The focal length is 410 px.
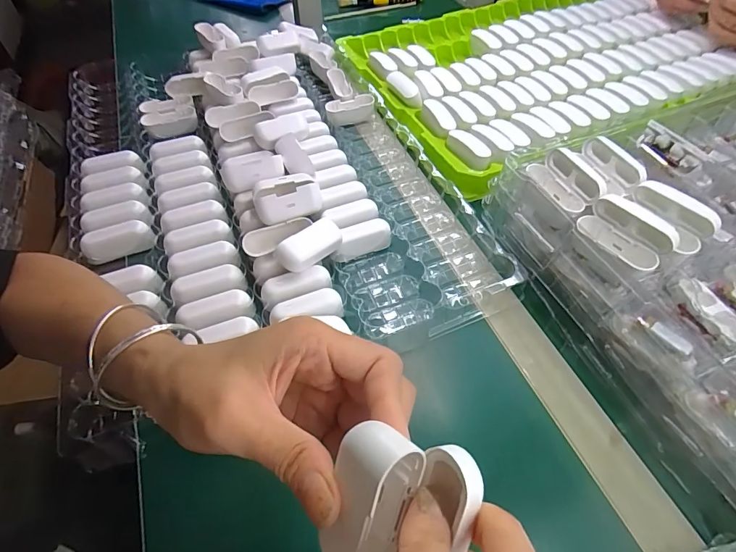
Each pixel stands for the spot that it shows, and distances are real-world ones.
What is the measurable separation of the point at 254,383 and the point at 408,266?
25.6 cm

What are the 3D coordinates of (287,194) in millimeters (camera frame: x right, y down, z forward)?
(-77, -79, 397)

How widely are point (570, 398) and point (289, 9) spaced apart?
0.846m

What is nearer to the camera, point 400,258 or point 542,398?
point 542,398

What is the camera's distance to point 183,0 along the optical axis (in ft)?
2.680

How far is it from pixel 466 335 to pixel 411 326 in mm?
49

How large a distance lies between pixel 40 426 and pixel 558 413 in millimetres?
831

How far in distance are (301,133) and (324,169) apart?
2.27 inches

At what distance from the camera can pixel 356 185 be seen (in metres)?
0.442

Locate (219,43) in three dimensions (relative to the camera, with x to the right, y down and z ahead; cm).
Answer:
(-21.4, -33.4, 59.2)

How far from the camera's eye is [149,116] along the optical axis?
52.2 centimetres

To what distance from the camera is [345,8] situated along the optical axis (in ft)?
2.636

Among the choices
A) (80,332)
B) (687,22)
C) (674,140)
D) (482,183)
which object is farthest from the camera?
(687,22)

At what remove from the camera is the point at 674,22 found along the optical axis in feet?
2.145

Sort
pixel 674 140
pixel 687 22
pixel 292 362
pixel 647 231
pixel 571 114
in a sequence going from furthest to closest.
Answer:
1. pixel 687 22
2. pixel 571 114
3. pixel 674 140
4. pixel 647 231
5. pixel 292 362

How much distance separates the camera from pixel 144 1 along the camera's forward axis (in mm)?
821

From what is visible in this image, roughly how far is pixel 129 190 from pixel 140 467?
11.22 inches

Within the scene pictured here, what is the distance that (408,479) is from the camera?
0.506ft

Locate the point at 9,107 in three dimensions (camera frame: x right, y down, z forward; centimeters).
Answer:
(-89.1, -41.8, 102.1)

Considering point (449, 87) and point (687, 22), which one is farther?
point (687, 22)

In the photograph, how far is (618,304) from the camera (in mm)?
338

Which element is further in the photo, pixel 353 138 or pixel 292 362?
pixel 353 138

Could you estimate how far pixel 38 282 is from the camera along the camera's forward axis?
27.3cm
